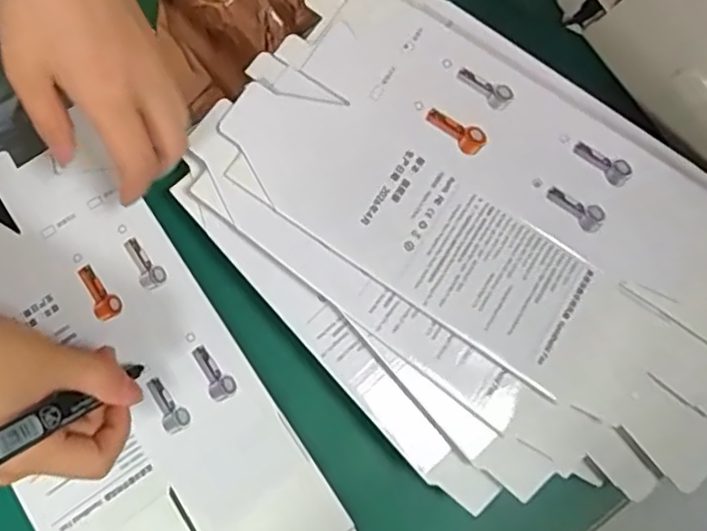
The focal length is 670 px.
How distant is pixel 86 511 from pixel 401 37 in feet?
0.992

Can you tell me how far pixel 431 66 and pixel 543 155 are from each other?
0.074 meters

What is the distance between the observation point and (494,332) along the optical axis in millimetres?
349

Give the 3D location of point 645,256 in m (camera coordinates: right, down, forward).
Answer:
(0.142, -0.007, 0.362)

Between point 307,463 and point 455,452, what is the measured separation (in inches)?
3.08

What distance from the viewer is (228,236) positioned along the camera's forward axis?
13.89 inches

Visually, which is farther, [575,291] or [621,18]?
[621,18]

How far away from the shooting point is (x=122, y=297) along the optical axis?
366 mm

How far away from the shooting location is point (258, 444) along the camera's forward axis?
373 millimetres

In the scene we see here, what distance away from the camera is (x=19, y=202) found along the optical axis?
36.2cm

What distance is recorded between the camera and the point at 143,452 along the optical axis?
363 millimetres

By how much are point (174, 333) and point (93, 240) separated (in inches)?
2.74

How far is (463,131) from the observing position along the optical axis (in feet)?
1.174

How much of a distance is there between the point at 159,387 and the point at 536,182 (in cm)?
22.7

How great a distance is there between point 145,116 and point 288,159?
8.3 cm

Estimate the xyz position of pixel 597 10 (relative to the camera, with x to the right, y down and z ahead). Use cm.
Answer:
(14.2, -15.1, 40.5)

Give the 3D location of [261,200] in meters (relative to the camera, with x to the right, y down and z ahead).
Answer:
(-0.048, -0.034, 0.341)

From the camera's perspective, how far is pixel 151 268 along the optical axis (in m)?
0.370

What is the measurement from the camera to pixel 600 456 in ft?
1.209
